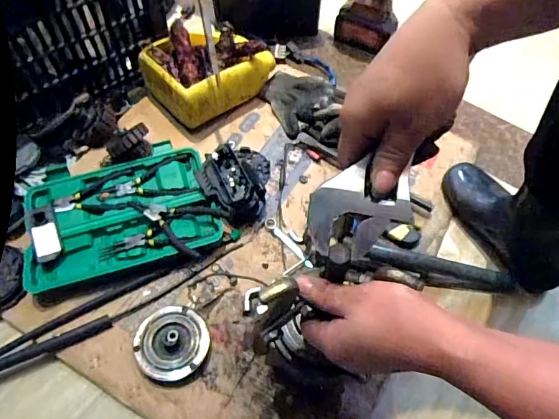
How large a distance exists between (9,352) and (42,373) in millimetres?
54

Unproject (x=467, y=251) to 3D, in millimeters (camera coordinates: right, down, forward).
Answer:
(307, 68, 681)

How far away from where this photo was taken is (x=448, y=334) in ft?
0.907

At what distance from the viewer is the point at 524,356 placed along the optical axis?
10.64 inches

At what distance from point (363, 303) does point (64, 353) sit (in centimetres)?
49.6

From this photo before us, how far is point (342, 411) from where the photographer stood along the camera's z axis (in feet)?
1.855

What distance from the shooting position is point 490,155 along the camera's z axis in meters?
0.803

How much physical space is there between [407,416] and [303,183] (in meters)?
0.398

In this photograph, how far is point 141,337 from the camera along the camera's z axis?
0.588 meters

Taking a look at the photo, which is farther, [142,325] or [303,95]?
[303,95]

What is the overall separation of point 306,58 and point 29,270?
0.697 meters

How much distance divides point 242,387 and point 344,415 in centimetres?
14.2

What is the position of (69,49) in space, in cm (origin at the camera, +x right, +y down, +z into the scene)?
(-40.2, -30.7, 79.8)

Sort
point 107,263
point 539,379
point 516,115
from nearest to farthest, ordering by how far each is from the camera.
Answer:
point 539,379 → point 107,263 → point 516,115

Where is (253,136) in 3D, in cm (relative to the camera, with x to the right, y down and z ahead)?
(-5.0, -14.1, 80.9)

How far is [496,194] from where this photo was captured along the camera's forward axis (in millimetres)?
677

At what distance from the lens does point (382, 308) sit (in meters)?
0.300

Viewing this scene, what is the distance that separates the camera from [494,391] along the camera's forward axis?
260 millimetres

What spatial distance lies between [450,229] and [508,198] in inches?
4.05

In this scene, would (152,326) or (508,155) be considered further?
(508,155)

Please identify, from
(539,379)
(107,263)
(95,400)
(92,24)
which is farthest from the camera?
(92,24)

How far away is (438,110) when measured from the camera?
26.9cm

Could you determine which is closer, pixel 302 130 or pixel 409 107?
pixel 409 107
